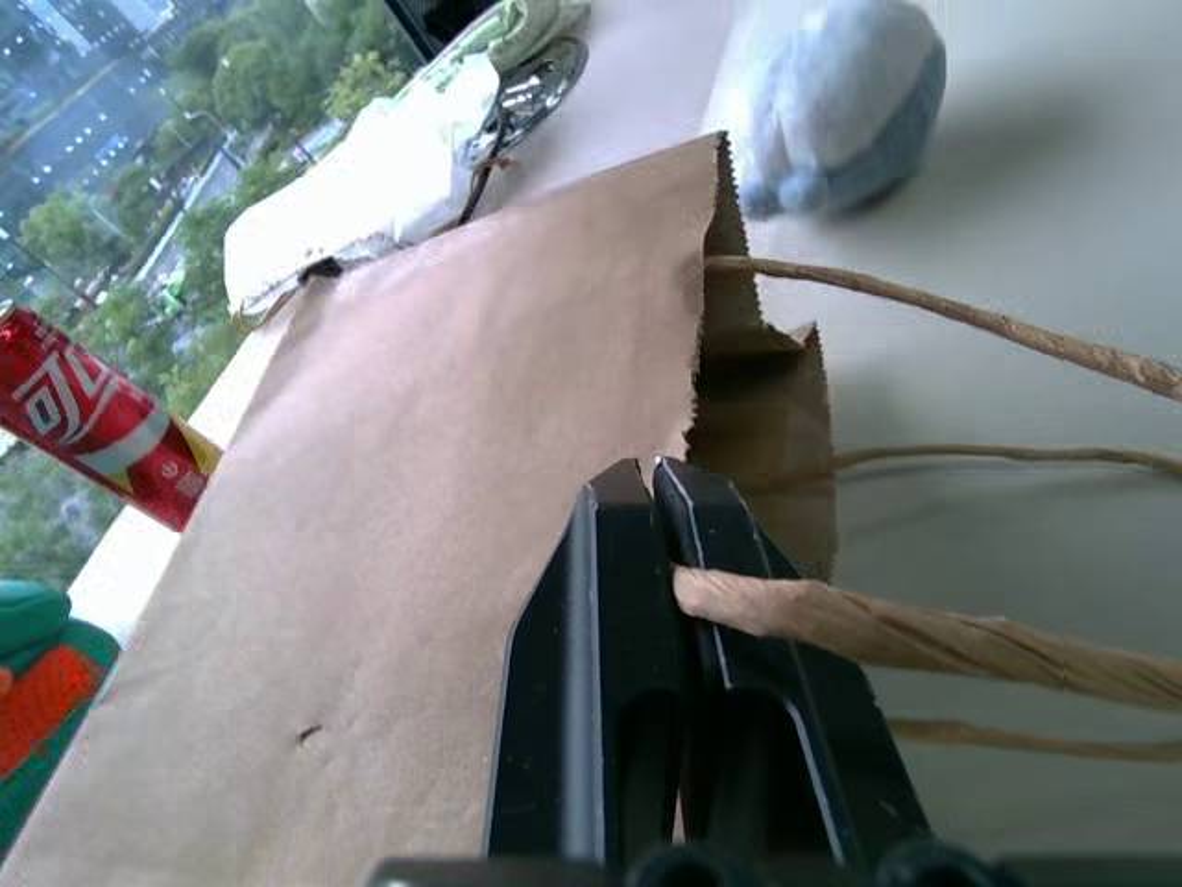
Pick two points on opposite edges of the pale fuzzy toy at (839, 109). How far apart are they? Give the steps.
Real size ≈ 6.9 cm
Endpoints: (747, 109), (937, 109)
Size in the image = 937 − 747 = 190 px
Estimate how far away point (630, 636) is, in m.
0.062
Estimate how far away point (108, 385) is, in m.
0.396
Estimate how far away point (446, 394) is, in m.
0.175
